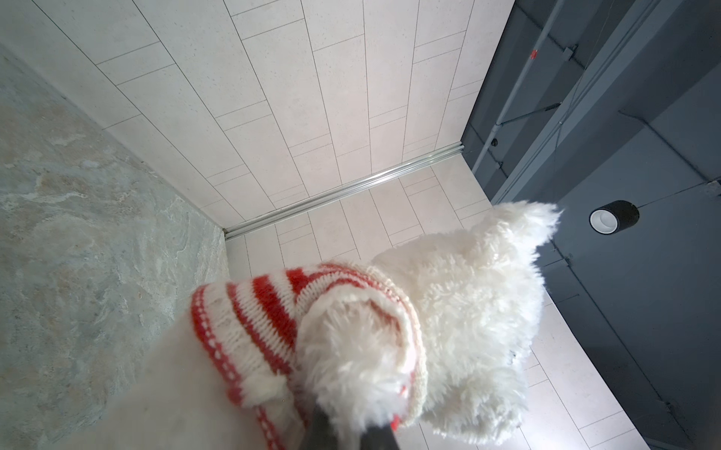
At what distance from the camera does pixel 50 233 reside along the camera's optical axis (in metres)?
0.355

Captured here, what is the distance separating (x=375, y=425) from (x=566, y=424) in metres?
0.904

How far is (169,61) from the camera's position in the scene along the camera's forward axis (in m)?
0.480

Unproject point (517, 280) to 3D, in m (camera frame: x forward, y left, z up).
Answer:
(0.115, -0.077, -0.017)

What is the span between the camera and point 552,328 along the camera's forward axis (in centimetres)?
73.2

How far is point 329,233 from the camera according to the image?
0.919 m

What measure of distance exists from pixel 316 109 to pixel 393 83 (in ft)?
0.706

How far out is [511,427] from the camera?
106 millimetres

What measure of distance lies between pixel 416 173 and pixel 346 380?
97.3 cm

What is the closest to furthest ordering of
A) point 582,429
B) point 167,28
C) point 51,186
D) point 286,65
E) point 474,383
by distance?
point 474,383 < point 51,186 < point 167,28 < point 286,65 < point 582,429

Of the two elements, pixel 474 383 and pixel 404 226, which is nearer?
pixel 474 383

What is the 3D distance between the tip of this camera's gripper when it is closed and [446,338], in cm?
4.7

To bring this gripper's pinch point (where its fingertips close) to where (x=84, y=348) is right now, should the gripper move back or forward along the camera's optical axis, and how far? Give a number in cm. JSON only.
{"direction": "forward", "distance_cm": 25.5}

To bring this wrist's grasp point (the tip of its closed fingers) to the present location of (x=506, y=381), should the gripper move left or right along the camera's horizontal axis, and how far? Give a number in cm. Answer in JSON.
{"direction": "right", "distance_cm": 7.0}

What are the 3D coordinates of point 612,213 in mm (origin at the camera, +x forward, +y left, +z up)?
(1703, -1795, 172)

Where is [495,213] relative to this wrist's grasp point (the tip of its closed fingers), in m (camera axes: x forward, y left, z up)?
(0.030, -0.074, 0.063)

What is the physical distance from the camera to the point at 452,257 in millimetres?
119

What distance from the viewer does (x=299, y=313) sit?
98mm

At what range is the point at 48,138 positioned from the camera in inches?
15.66

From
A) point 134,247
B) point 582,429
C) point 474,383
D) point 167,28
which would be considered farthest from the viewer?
point 582,429

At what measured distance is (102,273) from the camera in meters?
0.411

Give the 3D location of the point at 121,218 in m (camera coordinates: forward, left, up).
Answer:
(0.484, 0.436, 0.039)

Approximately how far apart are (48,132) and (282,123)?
42.4cm

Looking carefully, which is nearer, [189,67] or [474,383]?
[474,383]

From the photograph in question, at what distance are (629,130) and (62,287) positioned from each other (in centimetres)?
296.6

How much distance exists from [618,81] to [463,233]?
8.416 feet

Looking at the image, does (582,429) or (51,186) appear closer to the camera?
(51,186)
